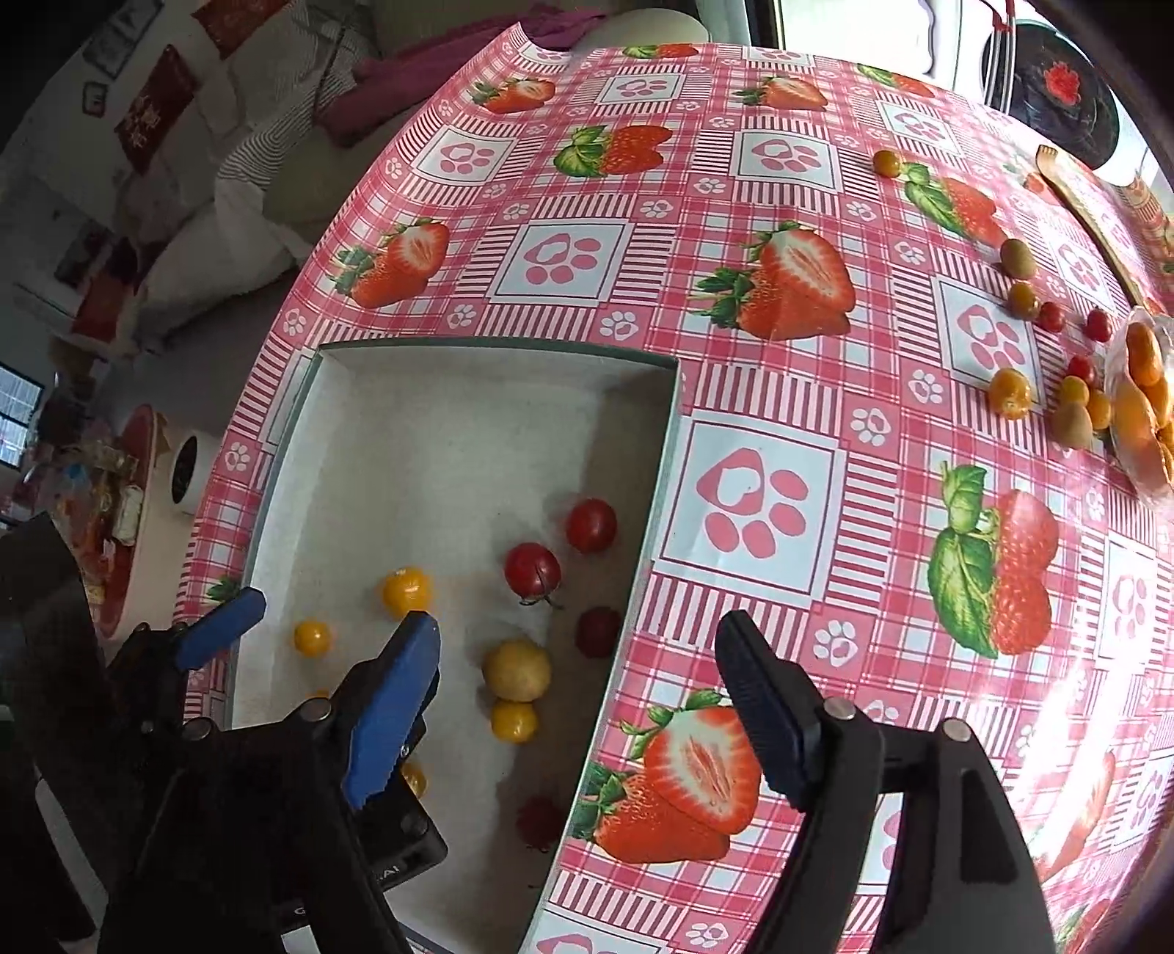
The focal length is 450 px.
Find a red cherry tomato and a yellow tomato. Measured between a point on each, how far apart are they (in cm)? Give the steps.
Red cherry tomato: at (593, 518), depth: about 18.0 cm
Yellow tomato: at (312, 634), depth: about 19.9 cm
Gap across the image: about 15.7 cm
Depth gap = 19.9 - 18.0 = 1.9 cm
Total distance = sqrt(gap across the image^2 + depth gap^2) = sqrt(15.7^2 + 1.9^2) = 15.8 cm
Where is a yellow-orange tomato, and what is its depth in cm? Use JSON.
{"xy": [409, 588], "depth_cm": 19.0}
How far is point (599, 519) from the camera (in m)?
0.18
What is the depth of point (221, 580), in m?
0.22
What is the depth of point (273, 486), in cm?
21.5
